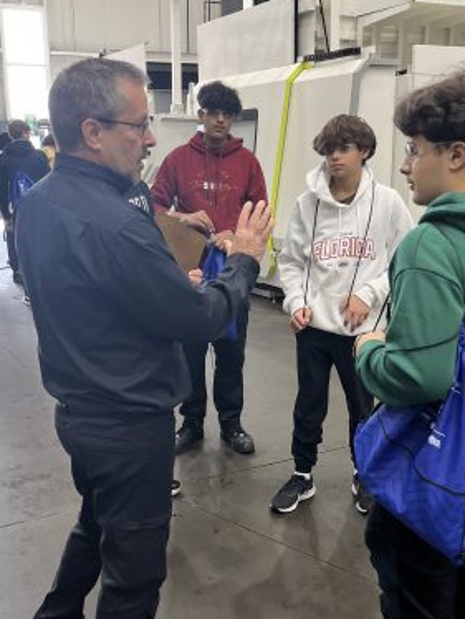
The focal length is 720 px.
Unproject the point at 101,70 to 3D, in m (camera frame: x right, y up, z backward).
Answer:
(-0.29, 0.52, -1.57)

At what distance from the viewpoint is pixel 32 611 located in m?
2.27

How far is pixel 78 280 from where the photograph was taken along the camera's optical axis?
1531mm

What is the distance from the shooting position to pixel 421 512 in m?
1.27

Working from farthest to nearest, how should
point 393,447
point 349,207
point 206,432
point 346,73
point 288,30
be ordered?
point 288,30
point 346,73
point 206,432
point 349,207
point 393,447

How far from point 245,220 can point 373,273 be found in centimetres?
96

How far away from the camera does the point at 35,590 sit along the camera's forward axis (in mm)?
2375

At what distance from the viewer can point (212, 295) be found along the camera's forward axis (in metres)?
1.64

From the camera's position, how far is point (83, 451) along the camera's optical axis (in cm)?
162

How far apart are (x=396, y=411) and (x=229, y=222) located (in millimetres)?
2087

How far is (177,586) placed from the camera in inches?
94.7

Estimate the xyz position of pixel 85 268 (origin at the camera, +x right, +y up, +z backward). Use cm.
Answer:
(-31, 9, -151)

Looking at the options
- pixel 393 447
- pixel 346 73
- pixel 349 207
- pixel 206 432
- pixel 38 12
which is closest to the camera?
pixel 393 447

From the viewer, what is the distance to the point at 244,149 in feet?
11.1

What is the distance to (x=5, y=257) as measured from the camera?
9.98 metres

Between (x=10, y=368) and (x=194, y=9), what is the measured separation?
416 inches

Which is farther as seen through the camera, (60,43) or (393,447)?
(60,43)

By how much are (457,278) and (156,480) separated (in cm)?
84

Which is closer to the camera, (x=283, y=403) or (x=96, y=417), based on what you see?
(x=96, y=417)

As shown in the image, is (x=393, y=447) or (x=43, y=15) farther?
(x=43, y=15)

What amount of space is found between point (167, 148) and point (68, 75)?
607cm

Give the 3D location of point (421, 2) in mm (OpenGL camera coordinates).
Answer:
(1401, 2282, -5432)

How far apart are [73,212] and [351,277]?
1.42 m
